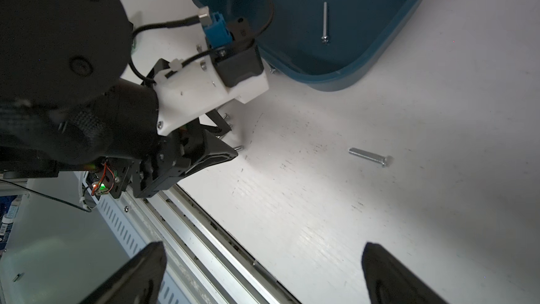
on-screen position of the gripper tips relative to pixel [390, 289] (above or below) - above
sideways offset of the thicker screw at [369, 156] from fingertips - 104 millimetres to the right
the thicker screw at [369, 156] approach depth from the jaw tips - 108 millimetres
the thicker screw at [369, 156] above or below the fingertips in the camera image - above
